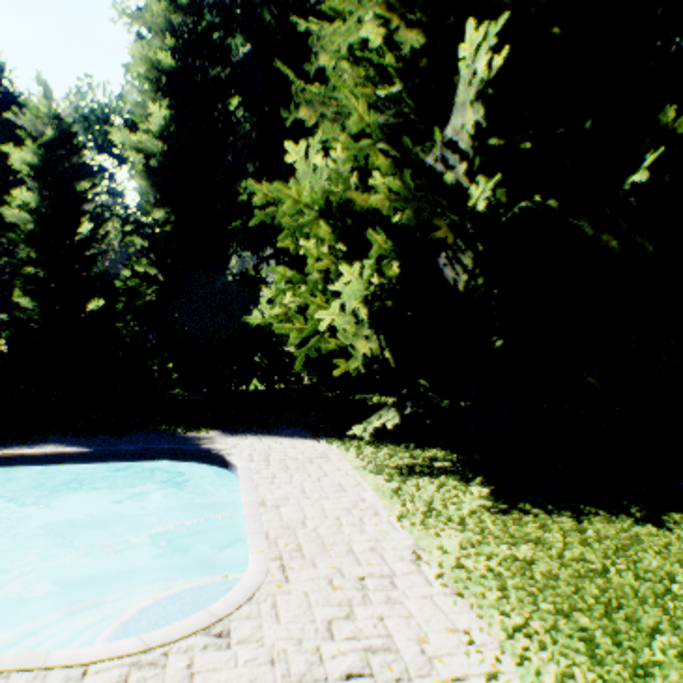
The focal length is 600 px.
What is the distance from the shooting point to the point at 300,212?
54.2 ft

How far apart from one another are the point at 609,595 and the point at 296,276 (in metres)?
12.5

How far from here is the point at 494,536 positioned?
9.69m

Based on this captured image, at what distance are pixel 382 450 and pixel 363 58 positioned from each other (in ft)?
32.7

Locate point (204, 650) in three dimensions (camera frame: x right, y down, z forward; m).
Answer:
(-1.52, 3.43, 6.21)

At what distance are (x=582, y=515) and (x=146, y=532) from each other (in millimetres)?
10230

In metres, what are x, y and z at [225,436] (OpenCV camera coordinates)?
(-3.45, 2.83, 16.99)

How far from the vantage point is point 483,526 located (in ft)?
33.3

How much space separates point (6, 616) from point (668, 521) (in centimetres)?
1218

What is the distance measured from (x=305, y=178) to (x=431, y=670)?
1164 cm

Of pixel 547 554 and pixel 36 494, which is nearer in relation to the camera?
pixel 547 554

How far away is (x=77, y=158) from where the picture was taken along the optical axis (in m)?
22.6

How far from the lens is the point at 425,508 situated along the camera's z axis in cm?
1100

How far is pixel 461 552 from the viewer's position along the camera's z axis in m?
9.13

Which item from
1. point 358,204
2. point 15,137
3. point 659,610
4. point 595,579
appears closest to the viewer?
point 659,610

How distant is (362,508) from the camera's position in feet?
36.3

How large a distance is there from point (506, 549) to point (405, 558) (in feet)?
5.23

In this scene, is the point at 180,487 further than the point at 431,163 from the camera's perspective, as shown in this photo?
Yes

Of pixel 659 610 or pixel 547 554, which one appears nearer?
pixel 659 610

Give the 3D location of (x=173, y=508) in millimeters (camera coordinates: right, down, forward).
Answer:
(-4659, 4606, 15626)

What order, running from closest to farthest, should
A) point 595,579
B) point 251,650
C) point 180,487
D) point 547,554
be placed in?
point 251,650 → point 595,579 → point 547,554 → point 180,487

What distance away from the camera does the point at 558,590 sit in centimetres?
788

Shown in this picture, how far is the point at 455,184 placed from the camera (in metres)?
12.8
